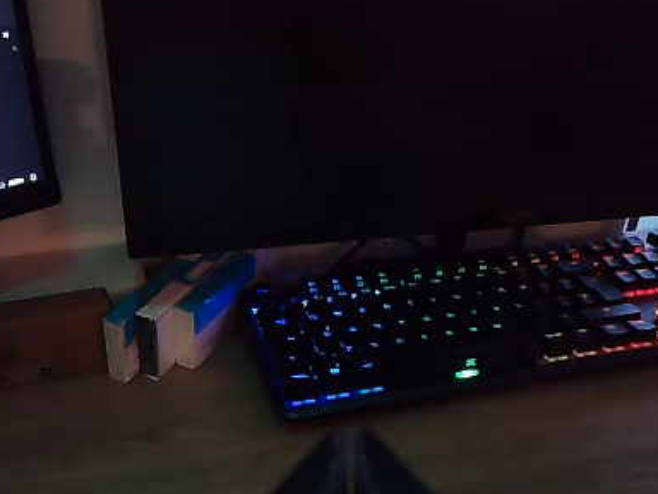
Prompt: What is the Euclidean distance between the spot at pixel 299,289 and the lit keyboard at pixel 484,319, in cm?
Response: The distance is about 14.0 centimeters.

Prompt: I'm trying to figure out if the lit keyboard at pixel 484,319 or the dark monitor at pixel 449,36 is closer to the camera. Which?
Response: The nearer one is the dark monitor.

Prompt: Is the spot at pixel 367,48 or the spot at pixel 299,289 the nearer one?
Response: That would be the spot at pixel 367,48.

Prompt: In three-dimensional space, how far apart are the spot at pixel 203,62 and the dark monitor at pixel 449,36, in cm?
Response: Straight line: 14.9 centimeters.

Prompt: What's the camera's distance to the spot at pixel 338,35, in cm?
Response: 45.7 centimeters, roughly.

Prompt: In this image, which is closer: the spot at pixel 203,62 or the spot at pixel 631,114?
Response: It's the spot at pixel 203,62.

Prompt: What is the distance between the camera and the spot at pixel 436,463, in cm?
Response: It's roughly 49.4 centimeters from the lens.

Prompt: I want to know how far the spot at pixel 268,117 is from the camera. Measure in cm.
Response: Somewhere near 47.1 centimeters.

